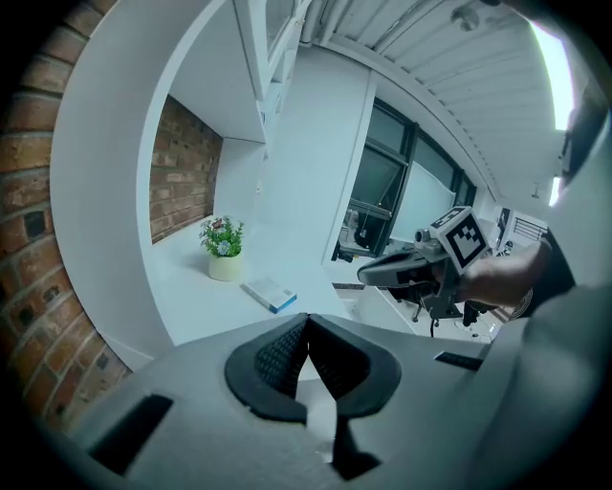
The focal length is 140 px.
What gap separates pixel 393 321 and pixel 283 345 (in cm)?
58.3

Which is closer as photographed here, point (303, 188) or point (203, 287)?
point (203, 287)

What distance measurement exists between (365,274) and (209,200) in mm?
938

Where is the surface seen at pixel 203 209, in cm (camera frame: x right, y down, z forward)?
(-59.5, -19.5, 72.5)

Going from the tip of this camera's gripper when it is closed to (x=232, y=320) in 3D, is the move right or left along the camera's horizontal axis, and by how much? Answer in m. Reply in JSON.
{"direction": "left", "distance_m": 0.171}

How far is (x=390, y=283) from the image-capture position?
18.5 cm

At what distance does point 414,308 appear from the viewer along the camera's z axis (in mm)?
1711

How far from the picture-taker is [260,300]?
35.7 cm

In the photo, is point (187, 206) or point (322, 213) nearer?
point (187, 206)

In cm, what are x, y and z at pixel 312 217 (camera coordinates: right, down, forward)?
(6.4, -24.9, 142.3)

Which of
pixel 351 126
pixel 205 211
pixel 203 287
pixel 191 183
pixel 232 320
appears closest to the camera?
pixel 232 320

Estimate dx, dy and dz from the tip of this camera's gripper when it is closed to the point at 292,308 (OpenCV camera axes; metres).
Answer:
(-0.045, 0.125, 0.258)

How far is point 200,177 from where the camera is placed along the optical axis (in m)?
0.610

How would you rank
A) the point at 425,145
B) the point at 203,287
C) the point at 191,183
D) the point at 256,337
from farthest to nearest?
1. the point at 425,145
2. the point at 191,183
3. the point at 203,287
4. the point at 256,337

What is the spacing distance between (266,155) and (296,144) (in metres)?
0.465

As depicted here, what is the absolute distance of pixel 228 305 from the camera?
31.3 cm

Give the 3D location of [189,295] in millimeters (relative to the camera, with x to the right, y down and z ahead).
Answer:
(-292, 133, 295)

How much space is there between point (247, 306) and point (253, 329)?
12.04 inches

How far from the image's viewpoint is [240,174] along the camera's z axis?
667 mm

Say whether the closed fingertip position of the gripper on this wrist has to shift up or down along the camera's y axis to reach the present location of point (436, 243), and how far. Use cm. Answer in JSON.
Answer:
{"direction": "up", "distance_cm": 5.2}

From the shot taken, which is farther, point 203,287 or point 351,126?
point 351,126

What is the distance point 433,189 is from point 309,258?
2.750 metres

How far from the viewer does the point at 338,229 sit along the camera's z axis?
1.538 meters

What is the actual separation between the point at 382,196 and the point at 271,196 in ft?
5.018

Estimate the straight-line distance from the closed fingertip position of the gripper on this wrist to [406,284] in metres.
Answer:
0.148

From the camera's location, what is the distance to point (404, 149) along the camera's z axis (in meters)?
1.679

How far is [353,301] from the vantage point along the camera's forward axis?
2.190 ft
